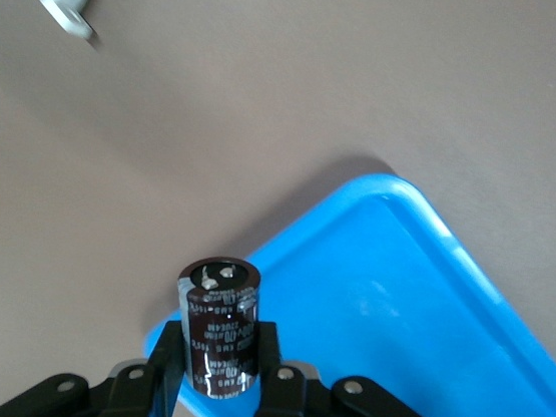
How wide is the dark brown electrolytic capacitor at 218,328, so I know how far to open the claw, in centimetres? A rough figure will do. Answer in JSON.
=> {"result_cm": 3}
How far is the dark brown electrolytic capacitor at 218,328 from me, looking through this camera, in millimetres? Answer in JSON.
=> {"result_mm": 134}
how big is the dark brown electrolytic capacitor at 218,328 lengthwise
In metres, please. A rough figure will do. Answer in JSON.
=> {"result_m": 0.05}
